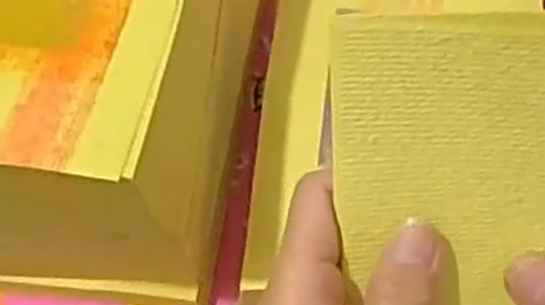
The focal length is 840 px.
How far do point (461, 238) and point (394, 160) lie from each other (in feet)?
0.113

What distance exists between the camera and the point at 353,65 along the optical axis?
25.2 cm

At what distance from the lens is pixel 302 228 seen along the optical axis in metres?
0.257

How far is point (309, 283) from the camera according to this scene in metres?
0.248

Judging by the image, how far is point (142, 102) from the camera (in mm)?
356

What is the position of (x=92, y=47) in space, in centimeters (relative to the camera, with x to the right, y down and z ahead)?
(-7.6, -4.4, 37.6)

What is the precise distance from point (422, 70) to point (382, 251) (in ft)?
0.189

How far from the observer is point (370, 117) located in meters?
0.256

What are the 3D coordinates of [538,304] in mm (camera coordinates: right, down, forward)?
(84, 48, 255)

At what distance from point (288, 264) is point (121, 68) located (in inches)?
5.91

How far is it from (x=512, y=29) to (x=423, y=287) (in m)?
0.081

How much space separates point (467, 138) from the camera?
9.97 inches

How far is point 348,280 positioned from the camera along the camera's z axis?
0.265m

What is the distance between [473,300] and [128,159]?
148 mm

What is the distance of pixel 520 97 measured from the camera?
24.5 cm

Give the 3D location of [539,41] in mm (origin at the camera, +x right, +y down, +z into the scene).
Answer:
(77, -32, 238)

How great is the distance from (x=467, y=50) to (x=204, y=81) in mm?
209

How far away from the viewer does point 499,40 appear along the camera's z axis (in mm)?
241
